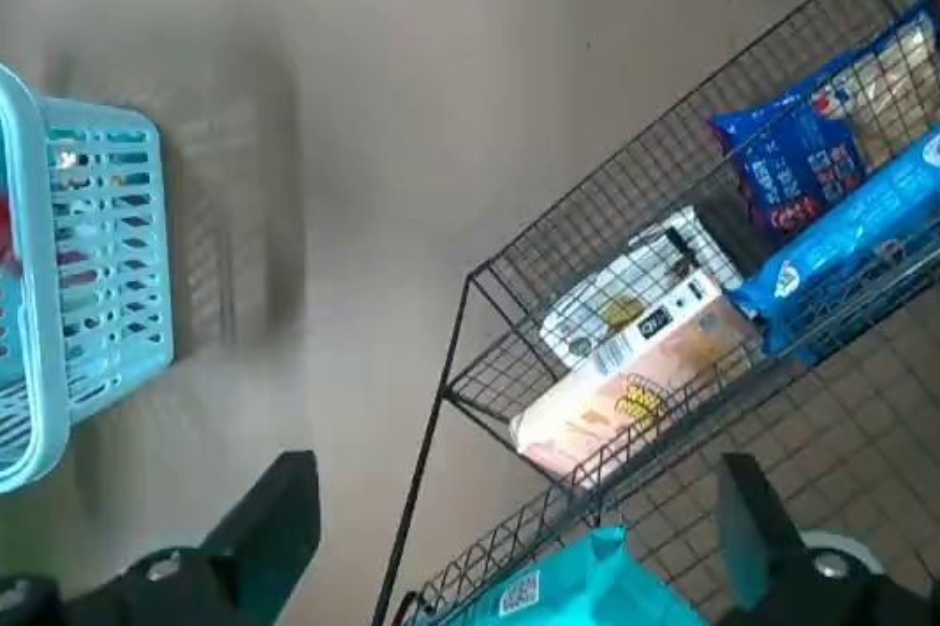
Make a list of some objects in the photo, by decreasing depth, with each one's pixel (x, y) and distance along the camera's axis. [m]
- white patterned package: [664, 254]; 0.528 m
- dark blue snack bag: [794, 162]; 0.511 m
- beige cardboard box: [631, 378]; 0.401 m

